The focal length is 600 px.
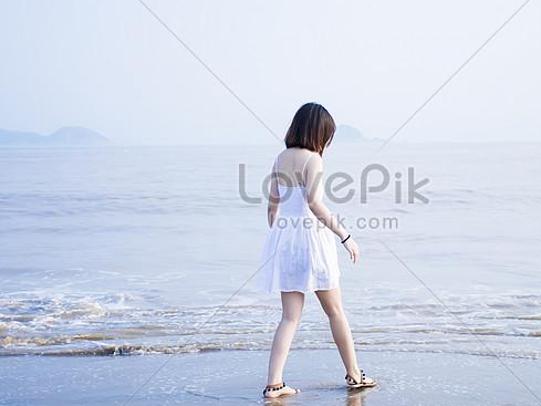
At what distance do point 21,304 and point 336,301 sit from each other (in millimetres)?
4227

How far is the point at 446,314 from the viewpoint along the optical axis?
226 inches

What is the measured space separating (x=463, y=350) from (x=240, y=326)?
201 cm

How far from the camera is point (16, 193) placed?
69.2 feet

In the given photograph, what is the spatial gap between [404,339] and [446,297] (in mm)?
1862

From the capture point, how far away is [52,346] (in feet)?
16.2

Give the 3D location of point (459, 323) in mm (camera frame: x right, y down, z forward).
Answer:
(1730, 1106, 5385)

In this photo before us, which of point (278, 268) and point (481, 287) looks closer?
point (278, 268)

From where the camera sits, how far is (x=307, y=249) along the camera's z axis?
3512 mm

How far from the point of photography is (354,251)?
3.51 m

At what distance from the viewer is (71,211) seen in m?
16.0

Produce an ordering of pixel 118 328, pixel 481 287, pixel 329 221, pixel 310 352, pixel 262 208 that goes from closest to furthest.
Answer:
1. pixel 329 221
2. pixel 310 352
3. pixel 118 328
4. pixel 481 287
5. pixel 262 208

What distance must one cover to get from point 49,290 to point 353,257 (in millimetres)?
4942

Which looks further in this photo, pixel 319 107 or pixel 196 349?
pixel 196 349

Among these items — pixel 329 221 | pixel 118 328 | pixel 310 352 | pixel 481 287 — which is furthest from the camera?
pixel 481 287

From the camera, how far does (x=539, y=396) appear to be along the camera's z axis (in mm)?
3404

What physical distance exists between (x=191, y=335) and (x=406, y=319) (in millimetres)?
1988

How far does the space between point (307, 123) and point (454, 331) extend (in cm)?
263

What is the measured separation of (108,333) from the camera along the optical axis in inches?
211

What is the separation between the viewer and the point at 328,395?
11.8 ft

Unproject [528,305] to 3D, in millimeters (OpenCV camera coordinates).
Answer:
(2660, 1067, 6004)

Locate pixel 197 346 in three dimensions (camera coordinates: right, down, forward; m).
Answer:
(-0.56, 1.12, 4.78)
